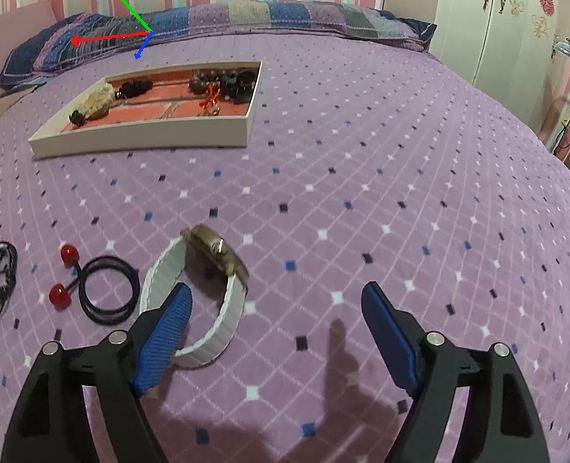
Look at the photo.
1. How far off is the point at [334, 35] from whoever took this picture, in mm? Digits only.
833
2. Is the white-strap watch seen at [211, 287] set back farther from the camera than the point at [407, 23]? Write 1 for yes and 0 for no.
0
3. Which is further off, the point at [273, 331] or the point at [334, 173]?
point at [334, 173]
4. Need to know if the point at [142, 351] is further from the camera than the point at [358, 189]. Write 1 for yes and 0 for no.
0
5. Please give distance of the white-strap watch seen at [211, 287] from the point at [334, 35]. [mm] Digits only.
1114
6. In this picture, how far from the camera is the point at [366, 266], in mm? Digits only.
167
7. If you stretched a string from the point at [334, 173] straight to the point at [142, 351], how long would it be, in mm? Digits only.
211
